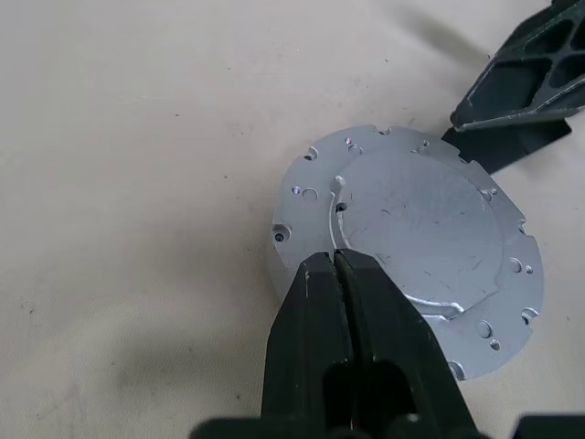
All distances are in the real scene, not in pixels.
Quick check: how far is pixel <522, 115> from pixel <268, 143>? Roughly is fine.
10 cm

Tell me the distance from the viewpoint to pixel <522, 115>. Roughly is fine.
13 cm

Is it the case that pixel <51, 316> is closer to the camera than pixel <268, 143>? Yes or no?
yes

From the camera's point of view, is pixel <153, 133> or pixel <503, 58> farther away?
pixel <153, 133>

